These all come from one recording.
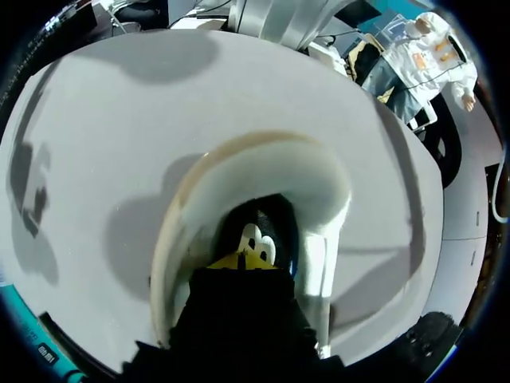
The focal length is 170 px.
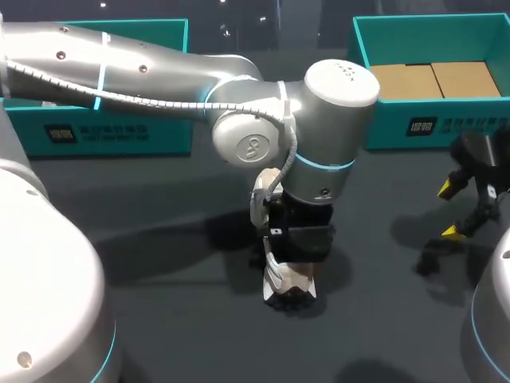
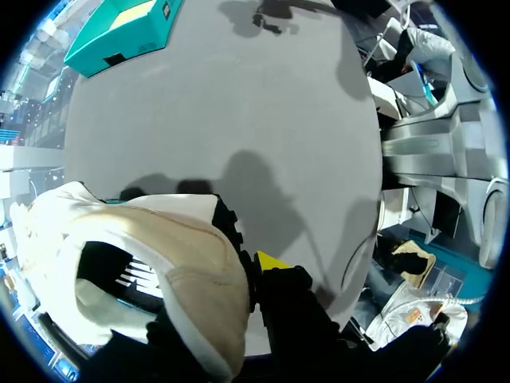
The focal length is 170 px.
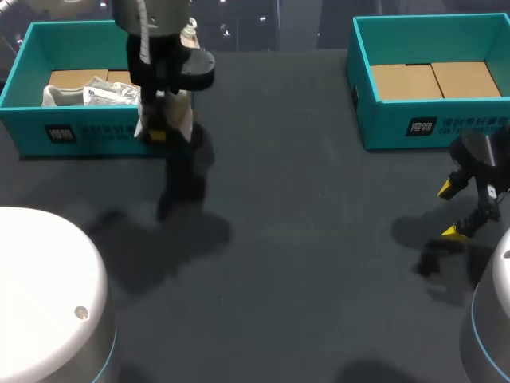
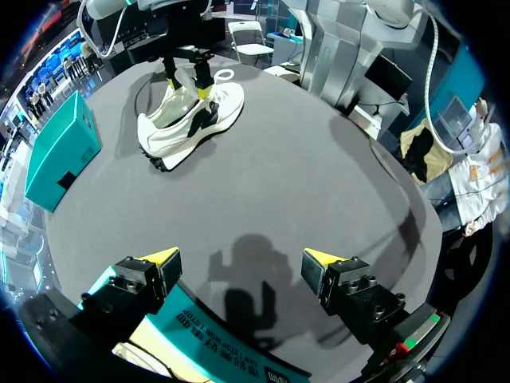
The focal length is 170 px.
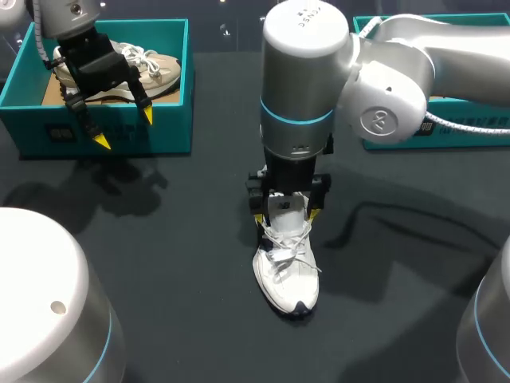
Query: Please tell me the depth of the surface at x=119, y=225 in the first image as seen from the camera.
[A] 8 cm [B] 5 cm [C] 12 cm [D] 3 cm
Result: C
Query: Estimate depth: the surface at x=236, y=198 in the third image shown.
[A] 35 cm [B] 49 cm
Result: A
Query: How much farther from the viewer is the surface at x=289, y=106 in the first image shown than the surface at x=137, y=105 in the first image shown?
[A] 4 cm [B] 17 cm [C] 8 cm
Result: A
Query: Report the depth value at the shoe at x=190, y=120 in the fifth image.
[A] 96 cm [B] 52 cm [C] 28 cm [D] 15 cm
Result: C
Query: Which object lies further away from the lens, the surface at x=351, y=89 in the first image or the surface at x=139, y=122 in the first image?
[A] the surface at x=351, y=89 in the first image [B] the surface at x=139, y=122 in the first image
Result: A
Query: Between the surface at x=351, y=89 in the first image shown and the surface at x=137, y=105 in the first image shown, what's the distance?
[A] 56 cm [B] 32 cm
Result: B
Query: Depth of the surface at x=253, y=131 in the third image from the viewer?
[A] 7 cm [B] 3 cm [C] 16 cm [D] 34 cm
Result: D
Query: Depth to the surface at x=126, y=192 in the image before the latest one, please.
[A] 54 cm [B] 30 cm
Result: B
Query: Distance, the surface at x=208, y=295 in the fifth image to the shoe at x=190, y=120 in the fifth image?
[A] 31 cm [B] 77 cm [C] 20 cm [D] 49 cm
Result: A
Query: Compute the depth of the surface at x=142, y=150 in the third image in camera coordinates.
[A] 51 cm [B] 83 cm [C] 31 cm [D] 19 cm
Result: C
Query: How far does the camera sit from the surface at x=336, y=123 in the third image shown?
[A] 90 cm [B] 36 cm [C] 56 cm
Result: B
